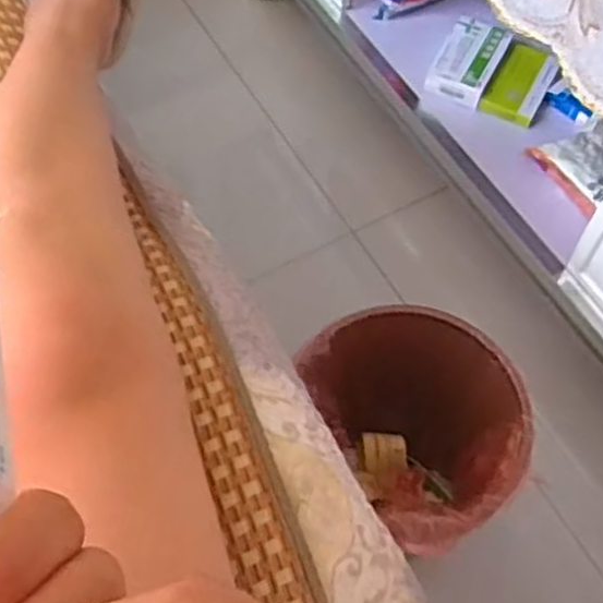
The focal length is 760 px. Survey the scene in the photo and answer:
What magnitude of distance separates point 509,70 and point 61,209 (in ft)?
2.540

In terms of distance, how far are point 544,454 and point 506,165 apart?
408 mm

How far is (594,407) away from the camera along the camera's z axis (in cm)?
101.7

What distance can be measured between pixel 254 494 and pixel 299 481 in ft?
0.106

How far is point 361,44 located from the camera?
3.993ft

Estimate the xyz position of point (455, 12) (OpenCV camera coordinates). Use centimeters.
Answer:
(23.2, -43.7, 115.6)

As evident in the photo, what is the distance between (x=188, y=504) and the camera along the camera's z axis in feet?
1.456

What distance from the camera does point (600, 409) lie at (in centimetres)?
101.0

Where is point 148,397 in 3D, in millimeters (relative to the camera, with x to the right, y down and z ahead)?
(-90, 57, 449)

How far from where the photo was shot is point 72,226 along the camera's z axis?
506 mm

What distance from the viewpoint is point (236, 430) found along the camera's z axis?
0.522 metres

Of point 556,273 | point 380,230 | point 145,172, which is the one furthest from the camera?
point 380,230

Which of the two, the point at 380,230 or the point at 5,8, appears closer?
the point at 5,8

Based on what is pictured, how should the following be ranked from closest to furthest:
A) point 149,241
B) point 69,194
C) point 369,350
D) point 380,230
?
point 69,194, point 149,241, point 369,350, point 380,230

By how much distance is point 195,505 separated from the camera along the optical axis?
0.449 meters

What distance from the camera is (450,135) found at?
1.110 metres

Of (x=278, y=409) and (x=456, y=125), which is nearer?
(x=278, y=409)

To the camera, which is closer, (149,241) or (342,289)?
(149,241)

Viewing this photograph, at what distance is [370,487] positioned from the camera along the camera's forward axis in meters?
0.893

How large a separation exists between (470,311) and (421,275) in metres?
0.100

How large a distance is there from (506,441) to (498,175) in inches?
18.38

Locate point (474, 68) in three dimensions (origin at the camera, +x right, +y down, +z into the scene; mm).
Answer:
(243, -327, 1074)

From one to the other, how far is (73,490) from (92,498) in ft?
0.036
